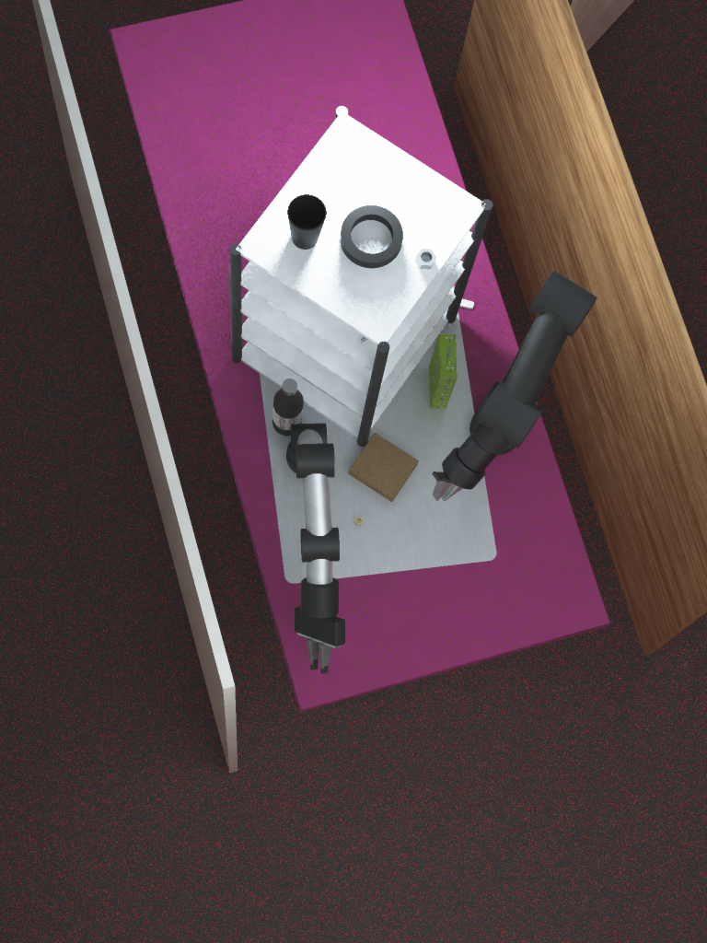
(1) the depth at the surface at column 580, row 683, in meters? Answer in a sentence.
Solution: I'd say 4.07 m.
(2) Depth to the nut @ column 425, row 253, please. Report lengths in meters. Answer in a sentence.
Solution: It's about 3.01 m away.
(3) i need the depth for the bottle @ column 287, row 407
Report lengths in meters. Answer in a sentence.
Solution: That's 3.34 m.
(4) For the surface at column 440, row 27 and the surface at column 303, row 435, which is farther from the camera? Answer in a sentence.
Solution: The surface at column 440, row 27 is more distant.
